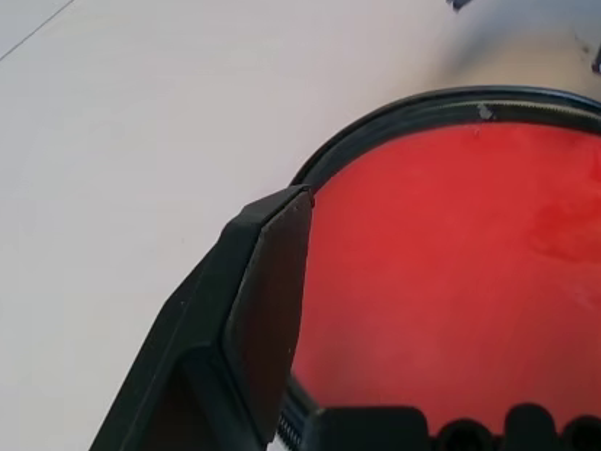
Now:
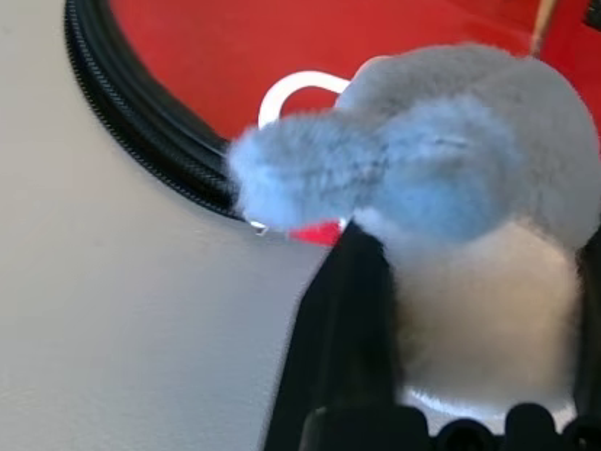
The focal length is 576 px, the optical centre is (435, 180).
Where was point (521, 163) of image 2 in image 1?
out of view
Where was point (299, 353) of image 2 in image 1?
on the gripper
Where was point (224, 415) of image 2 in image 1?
out of view
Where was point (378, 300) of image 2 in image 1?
on the gripper
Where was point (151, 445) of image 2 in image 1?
out of view
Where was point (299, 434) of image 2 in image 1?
on the gripper
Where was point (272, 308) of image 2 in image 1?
out of view
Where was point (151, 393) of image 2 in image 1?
out of view
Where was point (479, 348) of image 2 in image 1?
out of view
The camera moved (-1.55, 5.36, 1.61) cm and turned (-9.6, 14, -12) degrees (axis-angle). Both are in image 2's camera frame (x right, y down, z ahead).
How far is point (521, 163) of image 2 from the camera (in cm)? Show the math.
In image 1: out of view, so can't triangulate
Depth by eye ≈ 9.3 cm
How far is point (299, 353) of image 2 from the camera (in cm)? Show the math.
In image 1: it moves with the camera, so can't triangulate
Depth by eye ≈ 7.8 cm
